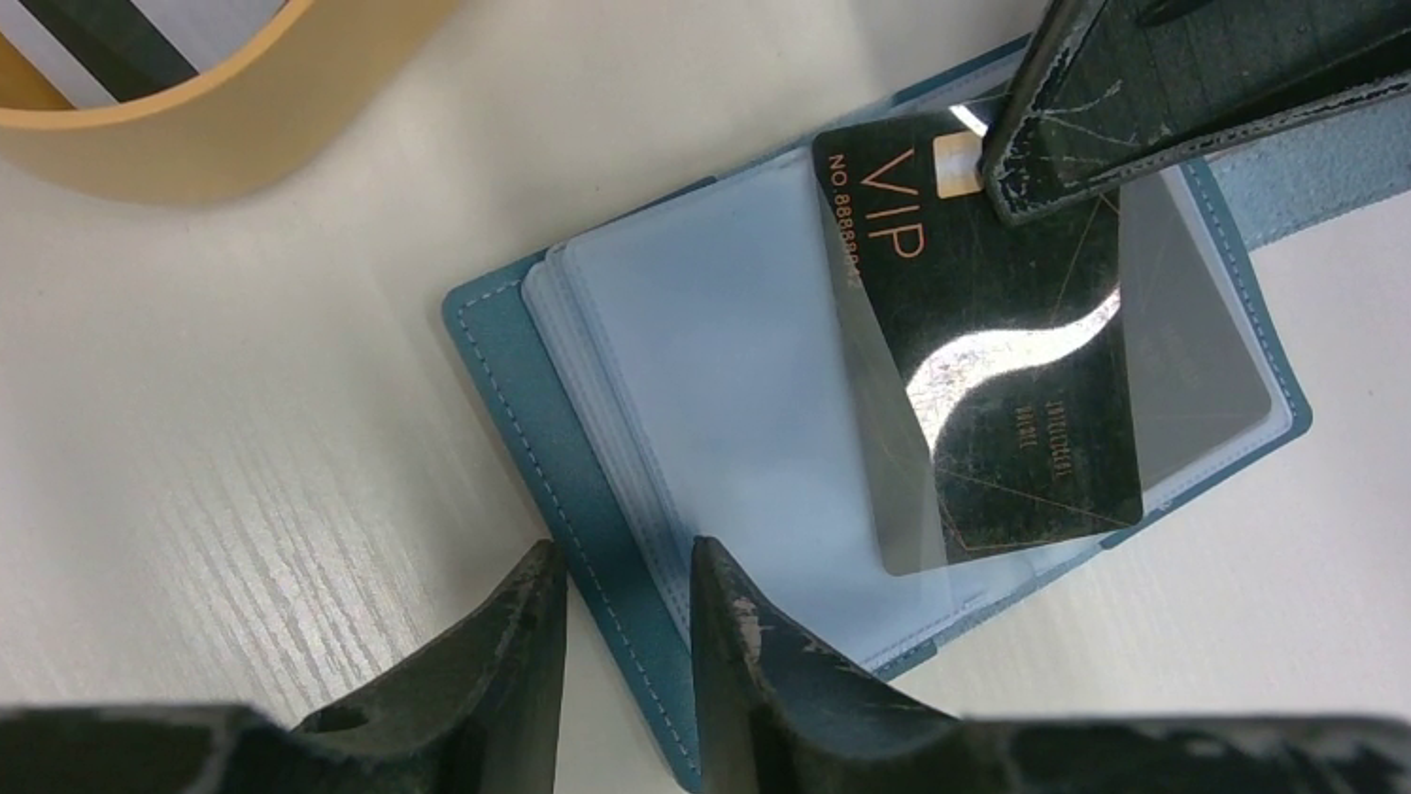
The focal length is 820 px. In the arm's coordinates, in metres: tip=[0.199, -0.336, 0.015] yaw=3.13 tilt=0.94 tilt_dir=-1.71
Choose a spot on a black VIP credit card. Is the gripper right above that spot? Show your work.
Black VIP credit card: at (994, 297)
Spot straight below the gripper: (625, 557)
Error right in the picture ≈ 0.070 m
Error up in the picture ≈ 0.049 m
Picture right, in the arm's axes = (cos(yaw), sin(yaw)) = (cos(3.13), sin(3.13)) = (-1.000, 0.012)
Picture up, in the arm's axes = (-sin(yaw), cos(yaw)) = (-0.012, -1.000)
Move = error right × picture right + error up × picture up = 0.070 × (-1.000, 0.012) + 0.049 × (-0.012, -1.000) = (-0.071, -0.048) m
Target = tip + move = (0.199, -0.336) + (-0.071, -0.048) = (0.128, -0.384) m
Length of the move = √((-0.071)² + (-0.048)²) = 0.086 m
Lined up (within 0.02 m)? 0.086 ≥ 0.02, so no
